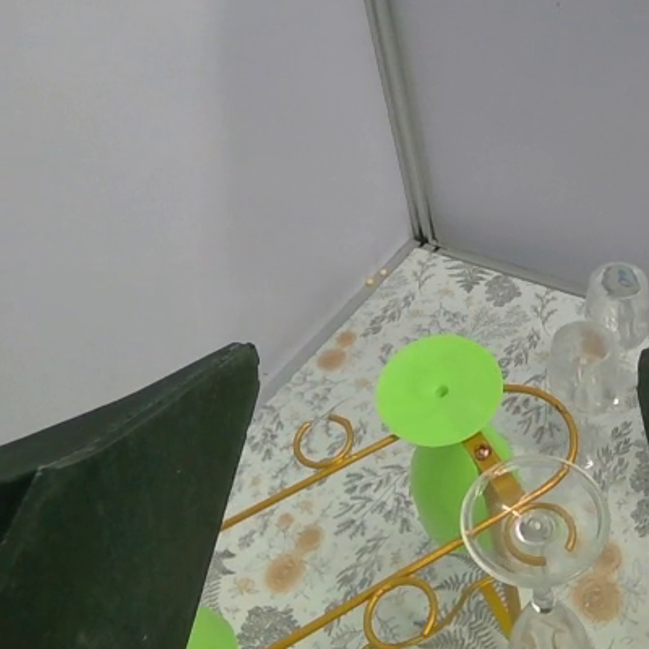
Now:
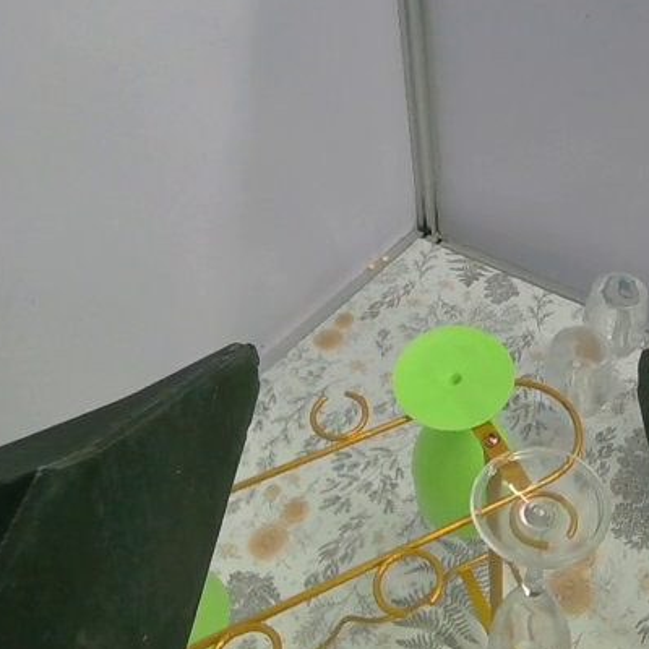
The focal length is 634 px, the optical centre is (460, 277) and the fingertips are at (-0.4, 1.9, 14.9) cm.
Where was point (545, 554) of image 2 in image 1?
[548, 569]
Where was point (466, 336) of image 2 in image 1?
[451, 346]
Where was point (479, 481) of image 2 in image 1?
[468, 499]
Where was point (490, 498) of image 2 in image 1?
[487, 514]
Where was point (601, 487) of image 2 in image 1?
[602, 492]
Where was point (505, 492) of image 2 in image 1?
[499, 507]
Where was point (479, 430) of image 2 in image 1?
[469, 443]
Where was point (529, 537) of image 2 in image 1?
[526, 554]
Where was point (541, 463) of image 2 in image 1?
[532, 473]
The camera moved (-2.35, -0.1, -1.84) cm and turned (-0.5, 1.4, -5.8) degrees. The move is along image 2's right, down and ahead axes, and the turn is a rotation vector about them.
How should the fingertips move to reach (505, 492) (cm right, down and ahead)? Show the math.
In image 1: (499, 507)
Lens distortion: small
With the camera's turn undone = (499, 507) rotated by (0.5, -1.4, 5.8) degrees = (460, 503)
Parallax in x = 460 - 505 = -45 px
Pixels from centre = 460 - 460 = 0 px
Depth = (focal length * move right - pixels from centre * move ahead) / parallax = (634 * (-2.35) - 0 * (-1.84)) / (-45) = (-1489.9 - 0) / (-45) = -1489.9 / (-45) = 33.1 cm
Right of the camera = (x - centre x) * depth / focal length = (505 - 460) * 33.1 / 634 = 2.3 cm
Down from the camera = (y - centre y) * depth / focal length = (492 - 277) * 33.1 / 634 = 11.2 cm
Offset = (right, down, depth) - fingertips = (2.3, 11.2, 33.1) - (-0.4, 1.9, 14.9) = (2.7, 9.3, 18.2) cm
Would closing now pinch that exact spot? no
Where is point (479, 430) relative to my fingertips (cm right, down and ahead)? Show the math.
In image 1: (469, 443)
Lens distortion: small
With the camera's turn undone = (469, 443) rotated by (0.5, -1.4, 5.8) degrees = (437, 436)
Parallax in x = 437 - 479 = -42 px
Pixels from centre = 437 - 460 = -23 px
Depth = (focal length * move right - pixels from centre * move ahead) / parallax = (634 * (-2.35) - (-23) * (-1.84)) / (-42) = (-1489.9 - 42.32) / (-42) = -1532.22 / (-42) = 36.5 cm
Right of the camera = (x - centre x) * depth / focal length = (479 - 460) * 36.5 / 634 = 1.1 cm
Down from the camera = (y - centre y) * depth / focal length = (430 - 277) * 36.5 / 634 = 8.8 cm
Offset = (right, down, depth) - fingertips = (1.1, 8.8, 36.5) - (-0.4, 1.9, 14.9) = (1.5, 6.9, 21.6) cm
Would closing now pinch that exact spot? no
